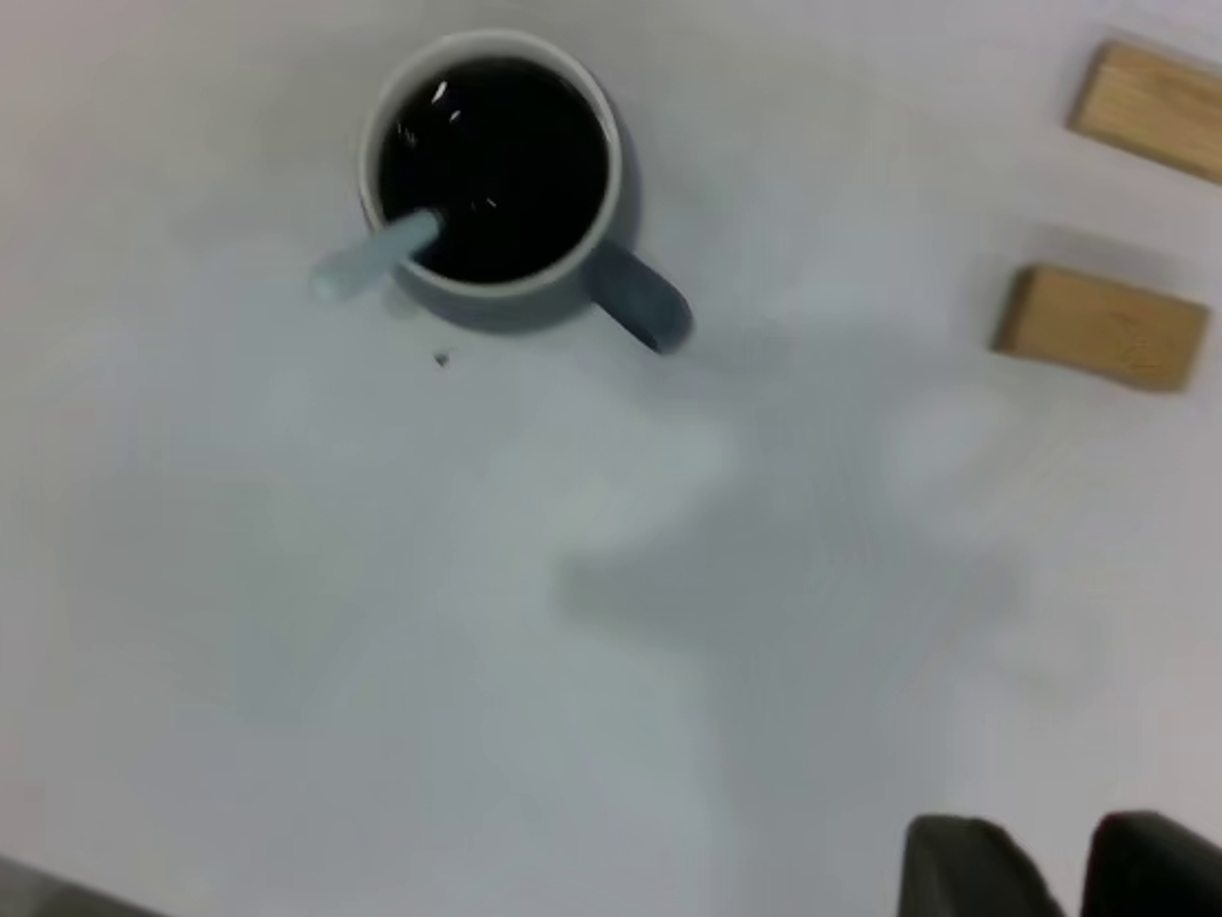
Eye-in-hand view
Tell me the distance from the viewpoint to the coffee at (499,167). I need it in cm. About 43.9 cm from the camera.
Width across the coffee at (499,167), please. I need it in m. Looks like 0.070 m.
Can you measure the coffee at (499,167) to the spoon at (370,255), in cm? About 5.5 cm apart.
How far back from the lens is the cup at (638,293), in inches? The camera is 16.1 in from the cup at (638,293).
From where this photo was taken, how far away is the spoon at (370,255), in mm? Roughly 420 mm from the viewpoint.
